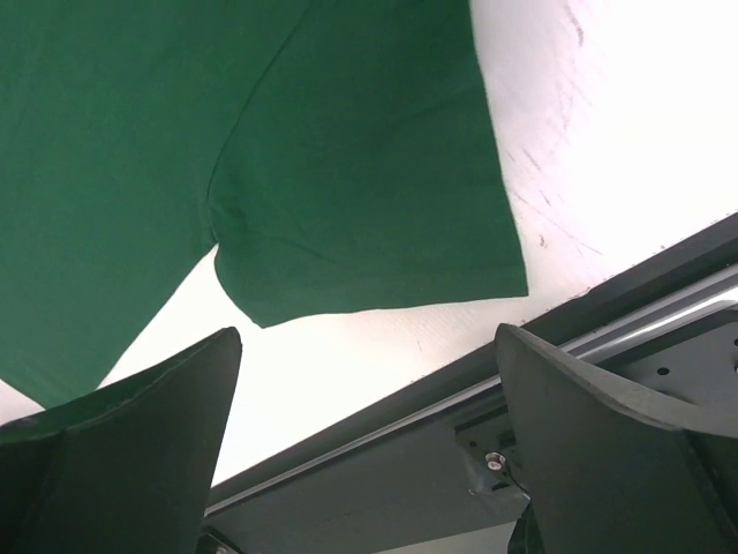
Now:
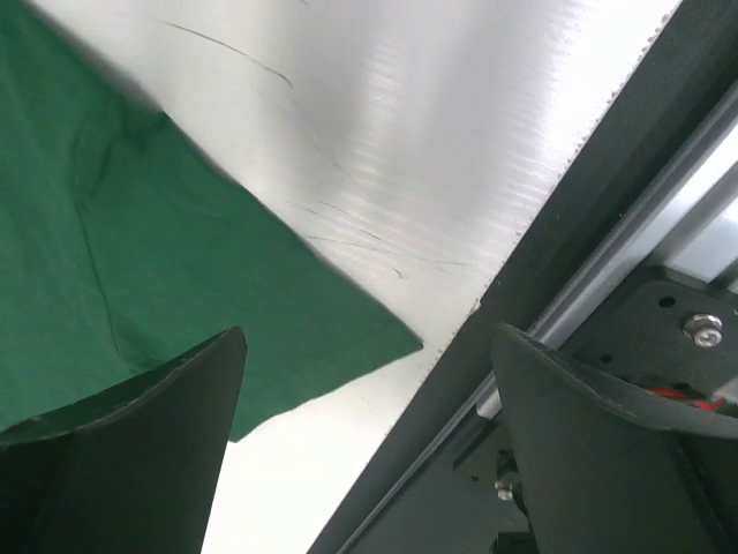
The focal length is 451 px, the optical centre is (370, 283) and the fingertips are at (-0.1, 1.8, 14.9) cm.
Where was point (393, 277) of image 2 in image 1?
[536, 242]
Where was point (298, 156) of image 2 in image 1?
[537, 104]
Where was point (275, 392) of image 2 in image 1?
[343, 289]
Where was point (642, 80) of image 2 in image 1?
out of view
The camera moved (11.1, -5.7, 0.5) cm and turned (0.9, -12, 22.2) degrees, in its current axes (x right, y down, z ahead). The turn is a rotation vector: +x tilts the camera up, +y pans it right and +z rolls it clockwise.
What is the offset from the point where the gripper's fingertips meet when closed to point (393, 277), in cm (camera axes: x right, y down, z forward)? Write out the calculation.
Same point in image 1: (536, 242)
Lens distortion: small
With the camera's turn undone = (536, 242) rotated by (-0.9, 12, -22.2) degrees = (620, 160)
Shift in x = 620 - 393 = 227 px
Pixels from centre = 620 - 370 = 250 px
Depth = (focal length × move right - pixels from centre × move ahead) / shift = (451 × 11.1 - 250 × 0.5) / 227 = (5006.1 - 125) / 227 = 4881.1 / 227 = 21.5 cm
Right of the camera = (x - centre x) × depth / focal length = (393 - 370) × 21.5 / 451 = 1.1 cm
Down from the camera = (y - centre y) × depth / focal length = (277 - 283) × 21.5 / 451 = -0.3 cm
From the fingertips = (right, down, depth) - fingertips = (1.1, -0.3, 21.5) - (-0.1, 1.8, 14.9) = (1.2, -2.1, 6.6) cm
Would closing now pinch that exact spot? no
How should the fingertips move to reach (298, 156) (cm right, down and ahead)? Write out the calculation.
Same point in image 1: (537, 104)
Lens distortion: small
With the camera's turn undone = (537, 104) rotated by (-0.9, 12, -22.2) degrees = (561, 24)
Shift in x = 561 - 298 = 263 px
Pixels from centre = 561 - 370 = 191 px
Depth = (focal length × move right - pixels from centre × move ahead) / shift = (451 × 11.1 - 191 × 0.5) / 263 = (5006.1 - 95.5) / 263 = 4910.6 / 263 = 18.7 cm
Right of the camera = (x - centre x) × depth / focal length = (298 - 370) × 18.7 / 451 = -3.0 cm
Down from the camera = (y - centre y) × depth / focal length = (156 - 283) × 18.7 / 451 = -5.3 cm
From the fingertips = (right, down, depth) - fingertips = (-3.0, -5.3, 18.7) - (-0.1, 1.8, 14.9) = (-2.9, -7.1, 3.8) cm
Would closing now pinch that exact spot? no
